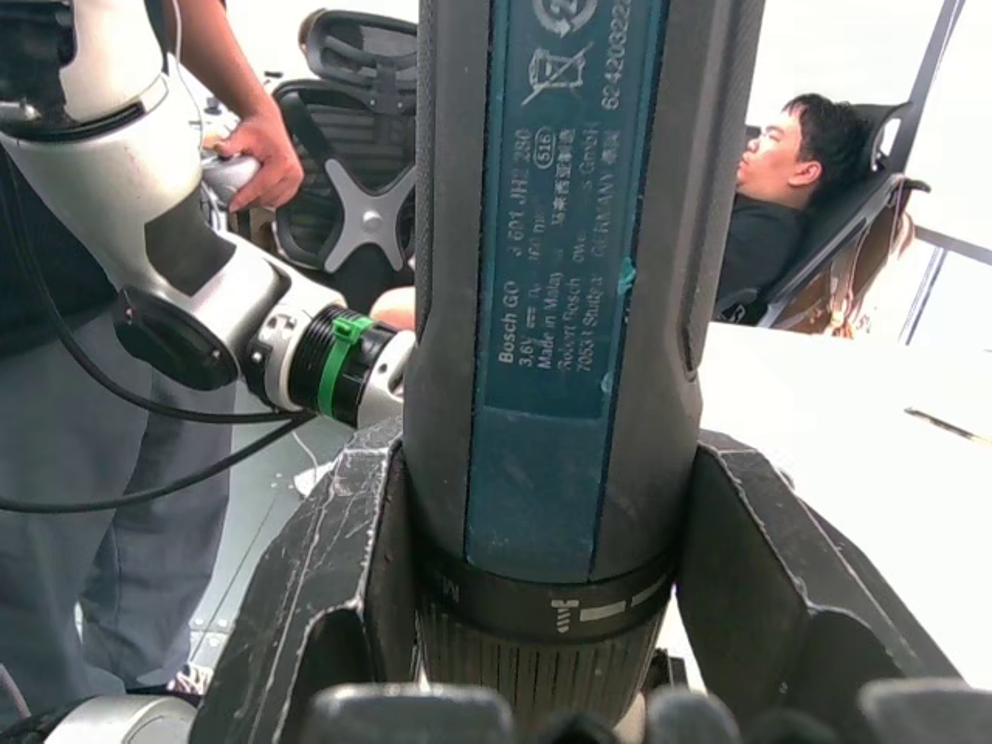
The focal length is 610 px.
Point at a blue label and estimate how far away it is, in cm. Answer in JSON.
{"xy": [574, 68], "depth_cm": 5.7}
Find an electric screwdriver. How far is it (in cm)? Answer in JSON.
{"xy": [577, 192], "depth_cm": 6.0}
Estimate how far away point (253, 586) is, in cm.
6.0
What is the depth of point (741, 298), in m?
1.147
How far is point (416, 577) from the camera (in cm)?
8.3
